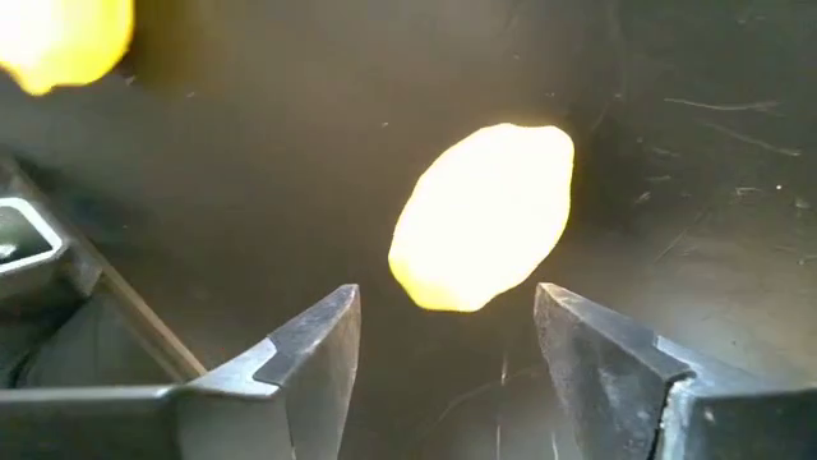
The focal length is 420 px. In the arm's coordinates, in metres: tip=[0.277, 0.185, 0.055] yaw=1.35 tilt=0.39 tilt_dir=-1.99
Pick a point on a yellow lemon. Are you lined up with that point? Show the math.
Yellow lemon: at (481, 219)
Where the gripper would land: (477, 269)
Gap right in the picture: about -0.001 m
Gap up in the picture: about 0.016 m
Picture right, in the arm's axes = (cos(yaw), sin(yaw)) = (cos(1.35), sin(1.35)) = (0.219, 0.976)
Picture up, in the arm's axes = (-sin(yaw), cos(yaw)) = (-0.976, 0.219)
Move = gap right * picture right + gap up * picture up = -0.001 * (0.219, 0.976) + 0.016 * (-0.976, 0.219) = (-0.016, 0.003) m
New position = tip + move = (0.277, 0.185) + (-0.016, 0.003) = (0.261, 0.188) m
Length of the move = sqrt((-0.016)^2 + 0.003^2) = 0.016 m
Lined up (within 0.02 m)? 0.016 < 0.02, so yes
